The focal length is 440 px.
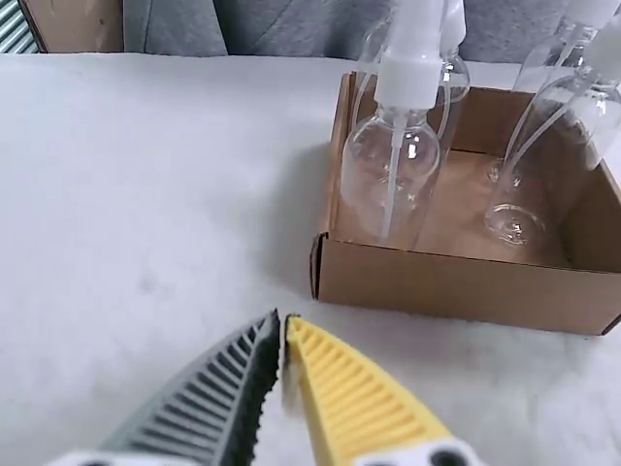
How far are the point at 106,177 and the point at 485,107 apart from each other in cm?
26.5

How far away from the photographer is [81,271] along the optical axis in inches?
9.42

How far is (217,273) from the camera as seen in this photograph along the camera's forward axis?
9.49 inches

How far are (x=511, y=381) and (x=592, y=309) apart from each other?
51 millimetres

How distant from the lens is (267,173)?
300 mm

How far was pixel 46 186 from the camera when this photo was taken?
284 mm

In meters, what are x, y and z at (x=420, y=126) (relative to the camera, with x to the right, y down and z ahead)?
(0.044, -0.043, 0.176)

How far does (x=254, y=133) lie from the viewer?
0.331m

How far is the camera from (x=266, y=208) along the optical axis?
27.7cm

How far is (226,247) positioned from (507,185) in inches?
7.32

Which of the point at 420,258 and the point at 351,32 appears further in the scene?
the point at 351,32

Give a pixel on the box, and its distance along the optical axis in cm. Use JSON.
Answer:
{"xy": [465, 285], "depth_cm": 20.3}

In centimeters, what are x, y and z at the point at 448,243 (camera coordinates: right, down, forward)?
(8.3, 0.5, 26.5)

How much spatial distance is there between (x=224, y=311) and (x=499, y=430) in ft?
0.452

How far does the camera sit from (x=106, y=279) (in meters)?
0.236

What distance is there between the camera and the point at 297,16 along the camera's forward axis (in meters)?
0.411

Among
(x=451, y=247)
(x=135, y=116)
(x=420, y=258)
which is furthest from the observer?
(x=135, y=116)

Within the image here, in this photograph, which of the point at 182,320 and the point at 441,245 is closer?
the point at 182,320
